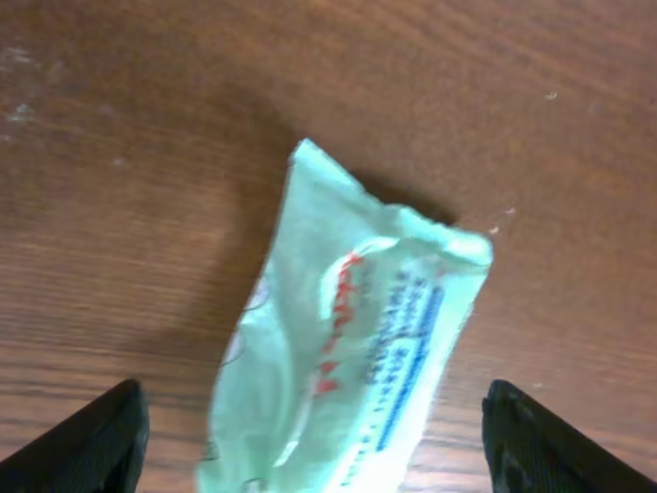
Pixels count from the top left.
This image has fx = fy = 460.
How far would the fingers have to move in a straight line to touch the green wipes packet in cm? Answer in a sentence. I'd put it at 4.1 cm.
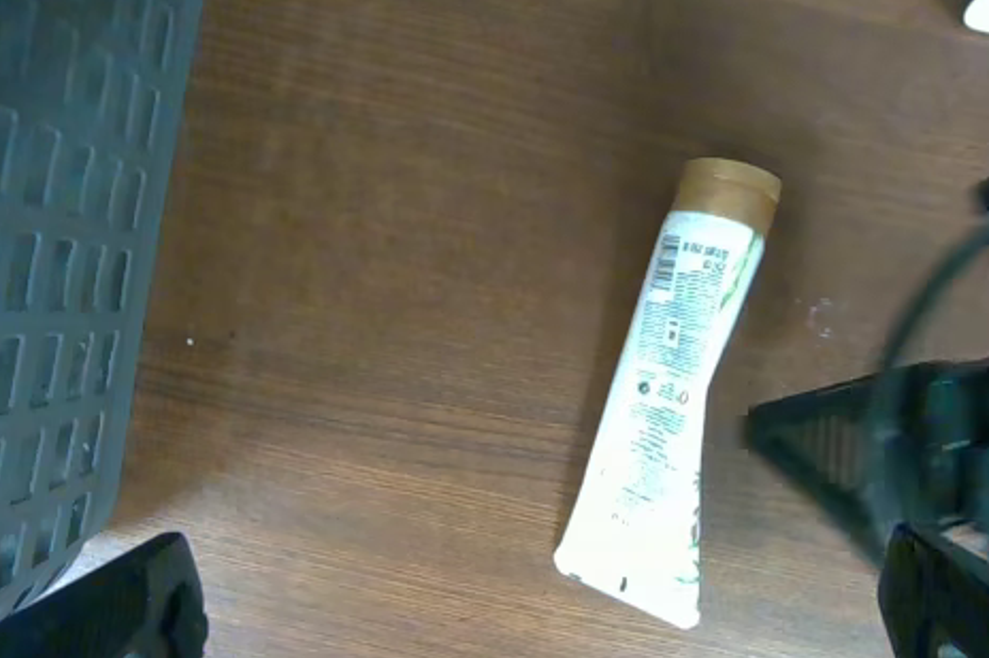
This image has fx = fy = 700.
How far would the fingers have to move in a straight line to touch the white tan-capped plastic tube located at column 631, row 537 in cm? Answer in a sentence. I'd put it at 24.2 cm.
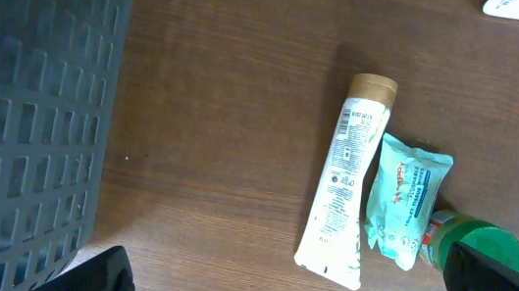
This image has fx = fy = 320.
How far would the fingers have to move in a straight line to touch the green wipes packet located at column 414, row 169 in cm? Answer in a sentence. I'd put it at 25.8 cm.
